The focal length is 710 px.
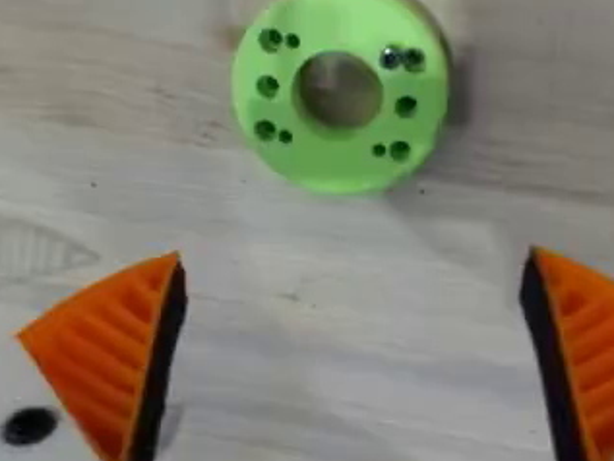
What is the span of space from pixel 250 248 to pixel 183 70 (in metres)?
0.091

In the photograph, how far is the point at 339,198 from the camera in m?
0.329

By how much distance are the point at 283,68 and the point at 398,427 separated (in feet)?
0.678

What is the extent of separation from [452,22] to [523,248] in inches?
4.25

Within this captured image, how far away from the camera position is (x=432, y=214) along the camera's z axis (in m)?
0.323

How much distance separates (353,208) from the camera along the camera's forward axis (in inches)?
12.97

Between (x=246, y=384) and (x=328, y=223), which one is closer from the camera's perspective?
(x=328, y=223)

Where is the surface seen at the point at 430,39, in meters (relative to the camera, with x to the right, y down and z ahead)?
(0.048, -0.073, 0.271)

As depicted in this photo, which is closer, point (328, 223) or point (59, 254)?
point (328, 223)

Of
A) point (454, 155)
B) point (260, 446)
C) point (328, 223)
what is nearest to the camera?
point (454, 155)

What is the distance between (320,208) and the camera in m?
0.333

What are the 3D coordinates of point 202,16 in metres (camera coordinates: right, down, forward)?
(-0.044, -0.091, 0.305)

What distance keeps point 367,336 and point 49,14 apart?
0.694 ft

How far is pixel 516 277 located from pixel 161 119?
0.181 metres

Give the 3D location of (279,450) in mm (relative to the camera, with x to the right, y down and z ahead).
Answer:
(-15, 127, 409)

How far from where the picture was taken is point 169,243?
1.177 feet

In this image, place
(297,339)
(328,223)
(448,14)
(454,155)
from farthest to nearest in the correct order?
(297,339) > (328,223) > (454,155) > (448,14)

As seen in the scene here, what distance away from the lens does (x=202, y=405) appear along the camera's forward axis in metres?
0.405

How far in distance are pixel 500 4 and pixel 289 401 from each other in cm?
23.2

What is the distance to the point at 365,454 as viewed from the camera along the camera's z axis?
15.61 inches

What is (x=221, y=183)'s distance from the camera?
1.107 ft

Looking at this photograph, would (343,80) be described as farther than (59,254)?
No

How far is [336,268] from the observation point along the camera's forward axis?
0.346 metres
